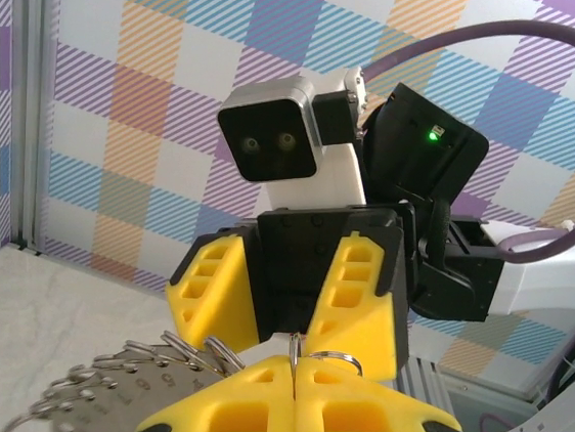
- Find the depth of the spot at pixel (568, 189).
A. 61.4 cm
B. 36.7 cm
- A.
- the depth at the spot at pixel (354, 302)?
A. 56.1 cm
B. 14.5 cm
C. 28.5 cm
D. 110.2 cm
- B.
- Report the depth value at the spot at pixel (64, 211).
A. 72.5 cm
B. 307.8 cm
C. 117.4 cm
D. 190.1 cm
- A.
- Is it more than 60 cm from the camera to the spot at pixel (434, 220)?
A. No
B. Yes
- A.
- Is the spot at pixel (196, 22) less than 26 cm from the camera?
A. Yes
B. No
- B.
